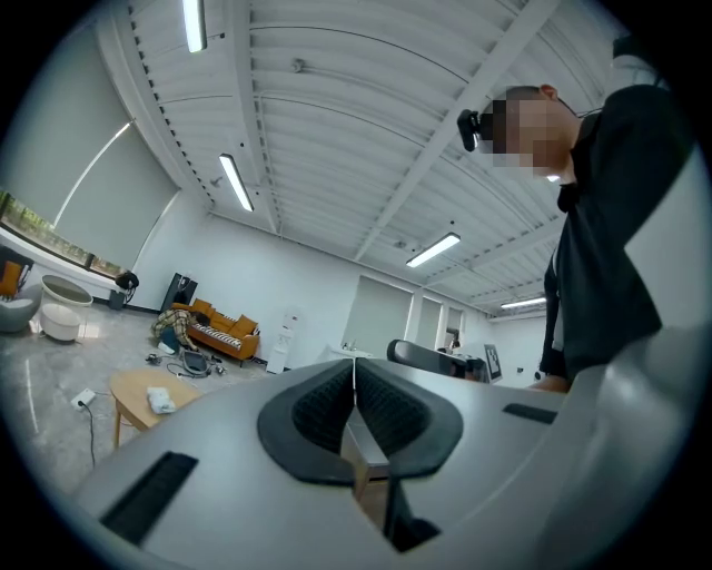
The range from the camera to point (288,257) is 351.0 cm.
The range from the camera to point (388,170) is 167.7 cm.
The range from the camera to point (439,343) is 403.3 cm.
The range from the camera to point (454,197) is 172.0 cm.
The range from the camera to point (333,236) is 335.5 cm.
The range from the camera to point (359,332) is 353.5 cm.
